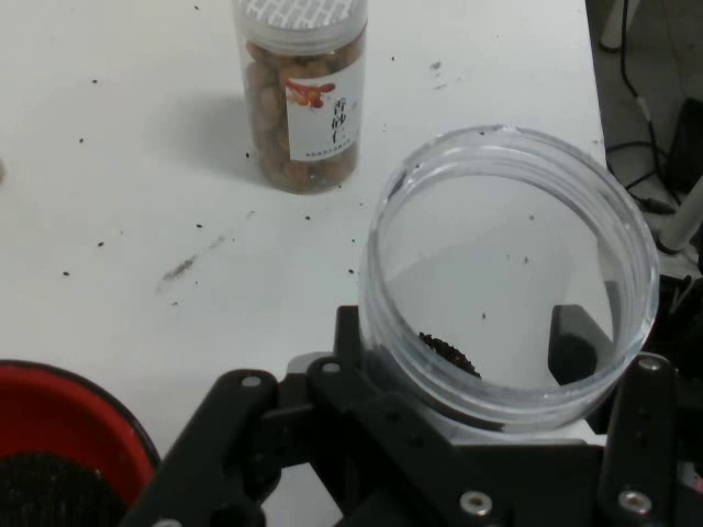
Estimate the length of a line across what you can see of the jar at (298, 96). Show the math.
Real span ~ 6.0 cm
Edges: (245, 96), (361, 96)
Span in pixels = 361 - 245 = 116 px
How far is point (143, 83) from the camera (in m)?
0.43
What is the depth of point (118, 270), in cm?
35.9
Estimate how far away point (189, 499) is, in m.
0.10
